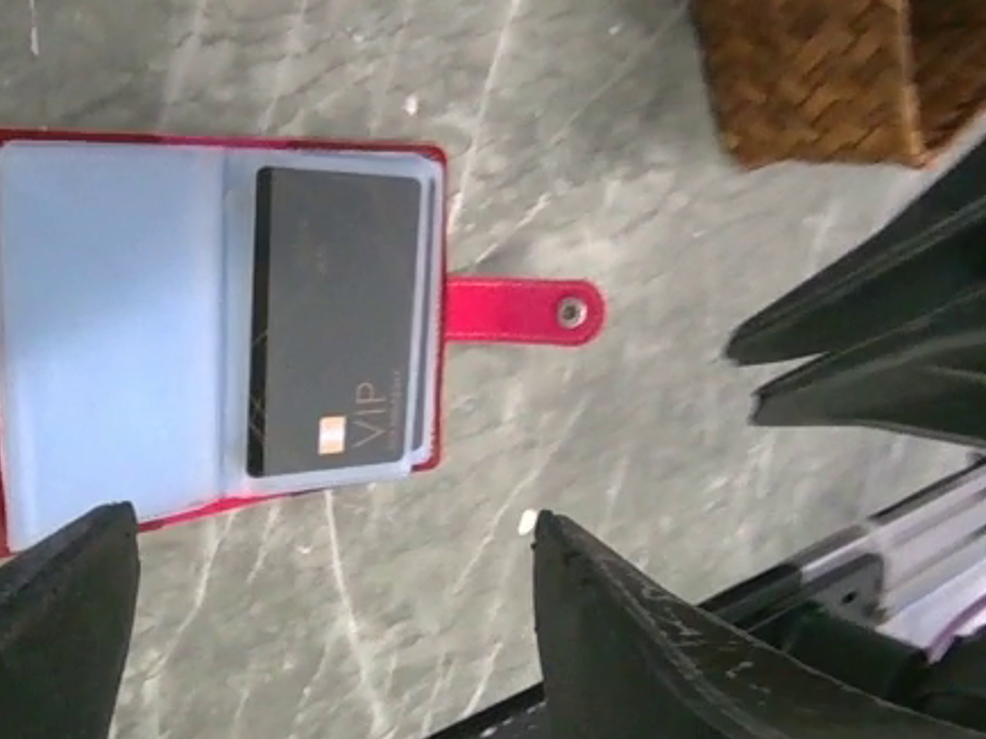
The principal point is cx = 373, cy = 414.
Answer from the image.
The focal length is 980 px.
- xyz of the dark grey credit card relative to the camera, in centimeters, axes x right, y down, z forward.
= -1.0, -5.4, 27.6
